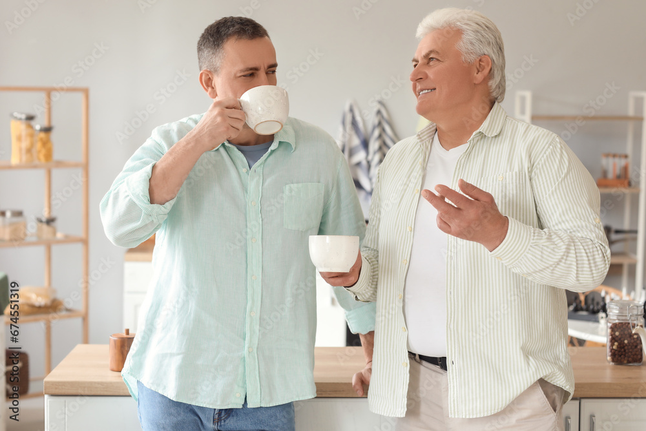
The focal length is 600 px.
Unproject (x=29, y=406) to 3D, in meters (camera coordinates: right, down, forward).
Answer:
(-1.69, 1.10, 3.44)

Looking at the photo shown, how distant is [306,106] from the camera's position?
4.03 metres

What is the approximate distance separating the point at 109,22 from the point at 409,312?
11.0 ft

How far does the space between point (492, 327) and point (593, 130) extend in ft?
11.0

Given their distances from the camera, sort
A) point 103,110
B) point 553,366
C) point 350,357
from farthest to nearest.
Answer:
point 103,110
point 350,357
point 553,366

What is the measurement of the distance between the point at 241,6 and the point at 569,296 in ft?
8.92

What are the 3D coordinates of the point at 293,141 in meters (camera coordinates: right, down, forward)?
(-0.06, -0.16, 1.32)

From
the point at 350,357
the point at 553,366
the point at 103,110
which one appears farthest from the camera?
the point at 103,110

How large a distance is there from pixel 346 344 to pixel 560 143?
2.33 metres

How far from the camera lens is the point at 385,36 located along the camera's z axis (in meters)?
3.99

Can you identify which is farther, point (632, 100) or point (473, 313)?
point (632, 100)

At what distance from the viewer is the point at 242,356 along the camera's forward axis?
1.22 meters

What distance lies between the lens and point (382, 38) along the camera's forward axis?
157 inches

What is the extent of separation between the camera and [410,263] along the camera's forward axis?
1.27 metres

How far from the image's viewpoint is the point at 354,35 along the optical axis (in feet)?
13.1

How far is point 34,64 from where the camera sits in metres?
3.81

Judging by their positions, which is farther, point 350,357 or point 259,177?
point 350,357

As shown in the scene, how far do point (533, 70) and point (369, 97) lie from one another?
1118 mm

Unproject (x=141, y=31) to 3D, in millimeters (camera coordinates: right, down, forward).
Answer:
(-1183, -1202, 3898)

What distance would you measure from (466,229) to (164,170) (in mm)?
584

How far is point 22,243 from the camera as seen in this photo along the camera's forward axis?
3.12 m

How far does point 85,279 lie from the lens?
11.1ft

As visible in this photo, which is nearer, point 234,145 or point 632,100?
point 234,145
